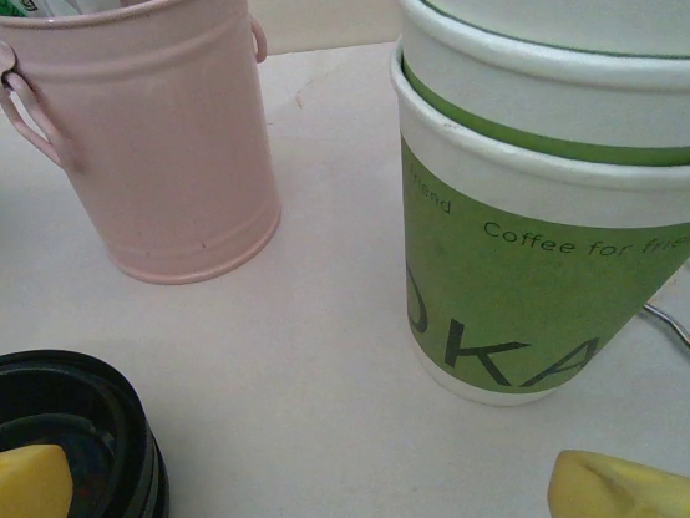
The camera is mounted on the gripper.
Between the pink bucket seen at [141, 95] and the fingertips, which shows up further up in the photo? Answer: The pink bucket seen at [141, 95] is further up in the photo.
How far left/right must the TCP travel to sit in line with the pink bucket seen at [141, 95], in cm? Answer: From here, 5.5 cm left.
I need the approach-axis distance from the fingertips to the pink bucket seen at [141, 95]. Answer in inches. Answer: Close to 4.0 in.
